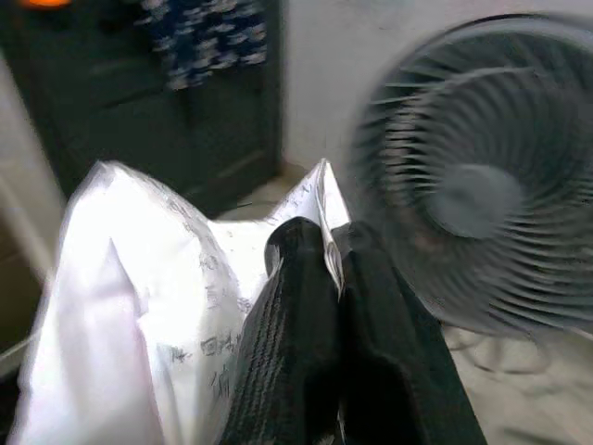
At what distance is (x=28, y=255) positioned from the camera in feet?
2.925

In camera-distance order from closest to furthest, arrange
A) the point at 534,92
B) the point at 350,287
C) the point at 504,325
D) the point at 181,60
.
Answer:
1. the point at 350,287
2. the point at 534,92
3. the point at 504,325
4. the point at 181,60

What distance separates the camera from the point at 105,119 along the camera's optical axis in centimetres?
89.5

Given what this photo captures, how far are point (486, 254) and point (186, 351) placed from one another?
30.4cm

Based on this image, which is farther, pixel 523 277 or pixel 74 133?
pixel 74 133

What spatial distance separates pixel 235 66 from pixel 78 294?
1061 mm

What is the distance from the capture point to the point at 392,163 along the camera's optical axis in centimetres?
35.5

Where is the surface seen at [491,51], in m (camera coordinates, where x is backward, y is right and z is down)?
(-0.268, 0.141, -0.121)

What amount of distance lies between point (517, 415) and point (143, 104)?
1119 mm

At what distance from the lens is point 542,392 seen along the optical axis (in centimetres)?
85.4

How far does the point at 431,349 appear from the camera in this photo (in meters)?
0.061

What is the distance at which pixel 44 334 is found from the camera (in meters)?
0.078

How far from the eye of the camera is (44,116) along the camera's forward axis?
828 mm

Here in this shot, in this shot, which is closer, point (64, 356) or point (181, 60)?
point (64, 356)

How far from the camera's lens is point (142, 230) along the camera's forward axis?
88 mm

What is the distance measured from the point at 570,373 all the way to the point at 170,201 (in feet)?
3.618

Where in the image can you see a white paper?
(168, 305)

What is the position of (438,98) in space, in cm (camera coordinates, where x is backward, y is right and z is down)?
(-30.3, 11.7, -9.8)
